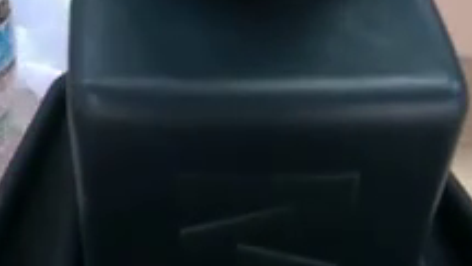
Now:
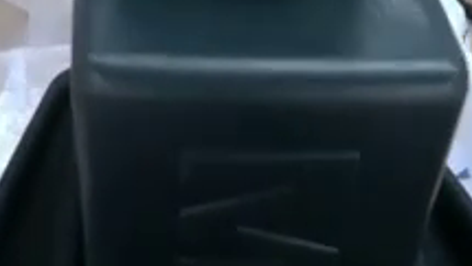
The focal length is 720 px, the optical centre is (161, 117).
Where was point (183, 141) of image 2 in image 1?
on the gripper
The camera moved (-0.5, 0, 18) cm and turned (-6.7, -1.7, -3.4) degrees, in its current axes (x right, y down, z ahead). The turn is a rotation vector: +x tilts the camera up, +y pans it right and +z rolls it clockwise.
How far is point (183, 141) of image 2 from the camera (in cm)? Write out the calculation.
In image 1: it moves with the camera, so can't triangulate
Estimated depth: about 6.1 cm
